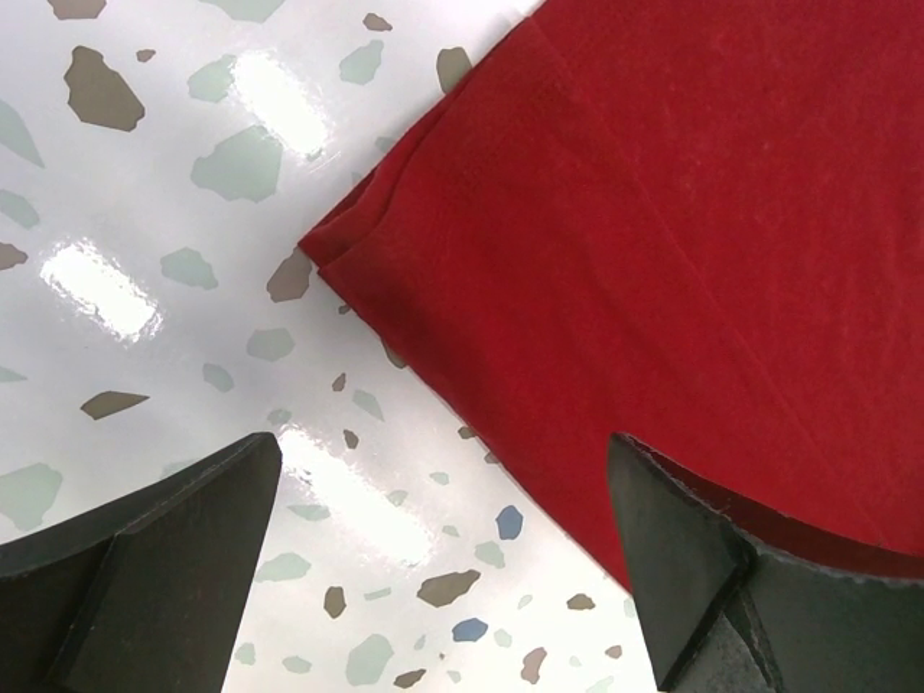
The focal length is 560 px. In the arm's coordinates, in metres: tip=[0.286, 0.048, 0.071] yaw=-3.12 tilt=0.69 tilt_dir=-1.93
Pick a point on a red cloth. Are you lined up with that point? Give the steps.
Red cloth: pixel (646, 231)
Going straight down, the gripper lands at: (396, 385)
Offset right in the picture ~ 0.099 m
Offset up in the picture ~ 0.056 m
Picture right, in the arm's axes = (cos(yaw), sin(yaw)) = (cos(-3.12), sin(-3.12)) = (-1.000, -0.022)
Picture up, in the arm's axes = (-sin(yaw), cos(yaw)) = (0.022, -1.000)
Move = offset right * picture right + offset up * picture up = 0.099 * (-1.000, -0.022) + 0.056 * (0.022, -1.000) = (-0.098, -0.058) m
Goal = tip + move = (0.286, 0.048) + (-0.098, -0.058) = (0.188, -0.010) m
Length of the move = sqrt((-0.098)**2 + (-0.058)**2) = 0.114 m
Lined up (within 0.02 m)? 0.114 >= 0.02, so no
